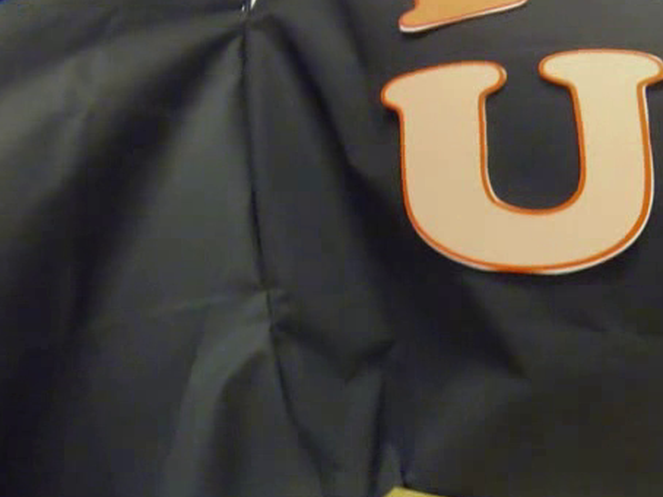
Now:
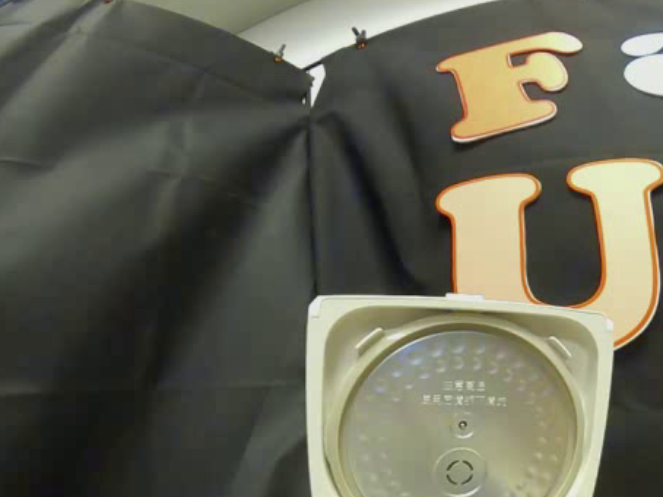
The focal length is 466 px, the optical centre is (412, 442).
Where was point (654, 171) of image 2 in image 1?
[651, 66]
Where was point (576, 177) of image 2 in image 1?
[550, 66]
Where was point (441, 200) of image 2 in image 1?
[387, 92]
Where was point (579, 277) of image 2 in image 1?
[553, 175]
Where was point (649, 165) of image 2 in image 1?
[644, 59]
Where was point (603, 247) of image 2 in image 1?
[584, 144]
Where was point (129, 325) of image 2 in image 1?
[45, 276]
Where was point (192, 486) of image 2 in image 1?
[140, 429]
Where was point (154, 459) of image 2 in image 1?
[95, 411]
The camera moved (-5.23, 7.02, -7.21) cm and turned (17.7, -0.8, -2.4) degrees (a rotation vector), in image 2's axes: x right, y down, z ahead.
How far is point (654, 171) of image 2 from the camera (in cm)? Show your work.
Same point in image 1: (651, 66)
Lens distortion: too large to triangulate
Depth by eye ≈ 44.9 cm
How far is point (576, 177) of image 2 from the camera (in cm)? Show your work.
Same point in image 1: (550, 66)
Lens distortion: too large to triangulate
Depth by eye ≈ 51.4 cm
